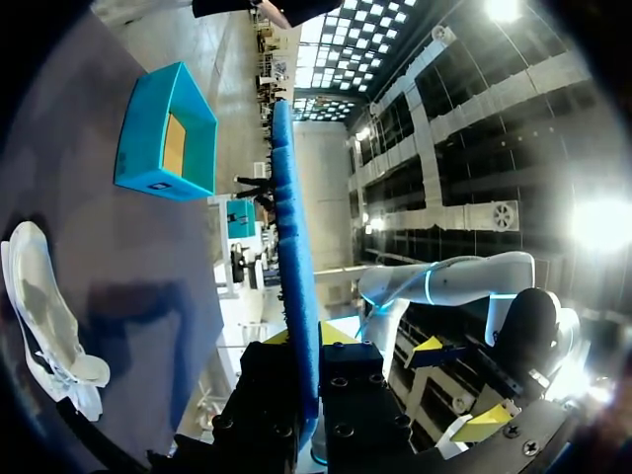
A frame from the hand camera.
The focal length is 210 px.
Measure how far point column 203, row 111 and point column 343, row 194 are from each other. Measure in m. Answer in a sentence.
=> Between point column 203, row 111 and point column 343, row 194, the distance is 8.39 m.
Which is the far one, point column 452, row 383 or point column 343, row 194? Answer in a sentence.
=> Of point column 452, row 383 and point column 343, row 194, the more distant from the viewpoint is point column 343, row 194.
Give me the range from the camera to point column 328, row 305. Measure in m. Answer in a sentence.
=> From where the picture was taken, point column 328, row 305 is about 7.88 m away.
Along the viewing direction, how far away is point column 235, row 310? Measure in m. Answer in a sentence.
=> The range from the camera to point column 235, row 310 is 3.30 m.
